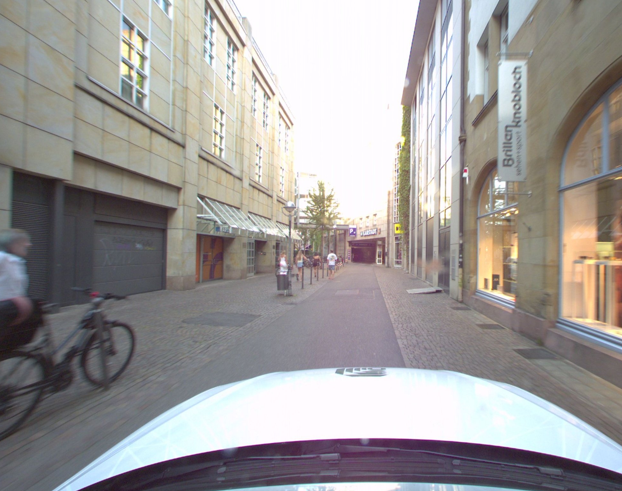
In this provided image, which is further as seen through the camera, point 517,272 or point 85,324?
point 517,272

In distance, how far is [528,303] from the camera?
16.4ft

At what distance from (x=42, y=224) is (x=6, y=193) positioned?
1.14 metres

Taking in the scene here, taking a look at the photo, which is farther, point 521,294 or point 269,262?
point 269,262

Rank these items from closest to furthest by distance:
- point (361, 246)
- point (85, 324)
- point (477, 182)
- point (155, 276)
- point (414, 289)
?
point (85, 324) → point (477, 182) → point (414, 289) → point (155, 276) → point (361, 246)

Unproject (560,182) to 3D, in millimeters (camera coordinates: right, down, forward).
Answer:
(4004, -1010, 4447)

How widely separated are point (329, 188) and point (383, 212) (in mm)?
7347

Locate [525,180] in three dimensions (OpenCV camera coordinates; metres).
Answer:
(3.87, -1.16, 5.08)

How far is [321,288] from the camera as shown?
46.3 feet

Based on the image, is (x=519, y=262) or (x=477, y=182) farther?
(x=477, y=182)

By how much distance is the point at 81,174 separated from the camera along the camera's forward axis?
8874 millimetres

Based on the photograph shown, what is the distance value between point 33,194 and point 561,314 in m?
10.8

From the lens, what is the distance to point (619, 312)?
4.08 meters

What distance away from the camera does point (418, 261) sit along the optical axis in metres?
17.8

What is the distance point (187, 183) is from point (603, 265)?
42.2ft

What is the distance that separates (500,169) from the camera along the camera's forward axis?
5134 mm

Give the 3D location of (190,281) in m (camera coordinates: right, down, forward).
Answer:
(-4.60, 1.41, 13.08)

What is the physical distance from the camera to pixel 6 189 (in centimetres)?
703

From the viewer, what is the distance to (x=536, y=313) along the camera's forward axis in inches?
187

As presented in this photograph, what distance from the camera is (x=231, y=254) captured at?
17.9 meters

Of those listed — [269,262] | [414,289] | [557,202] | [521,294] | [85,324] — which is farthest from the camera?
[269,262]

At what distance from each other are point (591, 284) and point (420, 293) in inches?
259

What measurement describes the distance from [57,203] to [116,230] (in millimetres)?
2486
